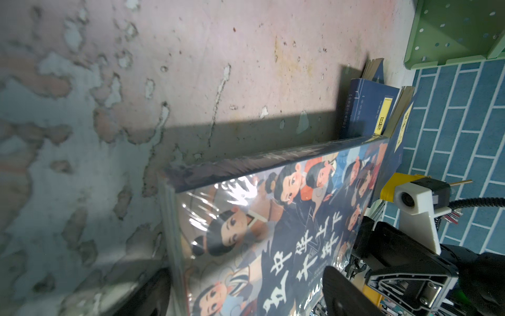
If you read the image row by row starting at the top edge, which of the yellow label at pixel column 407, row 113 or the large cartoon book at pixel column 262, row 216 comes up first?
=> The yellow label.
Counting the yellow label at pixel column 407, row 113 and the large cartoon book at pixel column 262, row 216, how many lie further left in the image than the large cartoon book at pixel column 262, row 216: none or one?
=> None.
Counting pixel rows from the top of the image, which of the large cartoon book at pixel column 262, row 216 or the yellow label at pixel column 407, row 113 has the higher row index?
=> The large cartoon book.
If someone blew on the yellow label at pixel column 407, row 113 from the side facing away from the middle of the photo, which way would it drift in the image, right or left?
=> Left.
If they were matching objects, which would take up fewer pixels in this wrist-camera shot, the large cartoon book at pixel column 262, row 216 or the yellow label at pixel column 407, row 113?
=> The yellow label.
